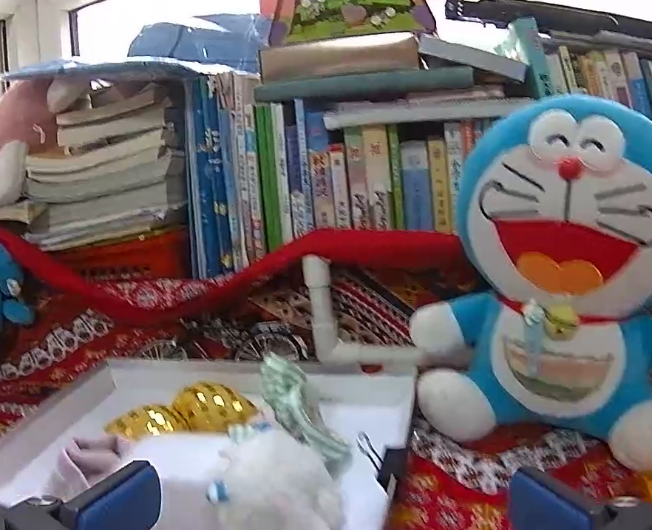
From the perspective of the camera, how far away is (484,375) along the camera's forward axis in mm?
385

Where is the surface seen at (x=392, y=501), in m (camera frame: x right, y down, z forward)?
(0.036, 0.128, 0.280)

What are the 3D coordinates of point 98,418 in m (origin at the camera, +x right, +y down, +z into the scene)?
(-0.205, 0.133, 0.451)

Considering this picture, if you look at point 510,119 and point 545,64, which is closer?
point 510,119

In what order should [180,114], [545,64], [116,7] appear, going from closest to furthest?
[545,64] < [180,114] < [116,7]

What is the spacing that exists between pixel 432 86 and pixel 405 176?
9.6 cm

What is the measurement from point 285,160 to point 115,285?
8.84 inches

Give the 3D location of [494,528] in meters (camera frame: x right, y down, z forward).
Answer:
(0.097, 0.148, 0.279)

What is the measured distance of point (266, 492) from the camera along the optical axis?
0.853 ft

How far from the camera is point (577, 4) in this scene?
0.599 metres

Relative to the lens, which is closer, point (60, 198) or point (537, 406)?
point (537, 406)

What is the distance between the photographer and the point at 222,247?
57.2 cm

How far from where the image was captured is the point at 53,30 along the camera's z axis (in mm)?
807

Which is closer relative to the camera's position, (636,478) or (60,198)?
(636,478)

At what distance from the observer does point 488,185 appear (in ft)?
1.143

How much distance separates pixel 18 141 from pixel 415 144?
463 millimetres

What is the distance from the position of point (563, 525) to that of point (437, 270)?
41.3 cm

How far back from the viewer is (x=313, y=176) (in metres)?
0.557

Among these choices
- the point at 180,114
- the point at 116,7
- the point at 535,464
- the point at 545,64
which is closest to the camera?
the point at 535,464

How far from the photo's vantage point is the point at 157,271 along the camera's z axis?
0.566m

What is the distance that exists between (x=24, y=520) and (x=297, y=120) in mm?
505

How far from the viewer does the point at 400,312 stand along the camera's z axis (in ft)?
1.802

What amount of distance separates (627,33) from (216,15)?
0.536 m
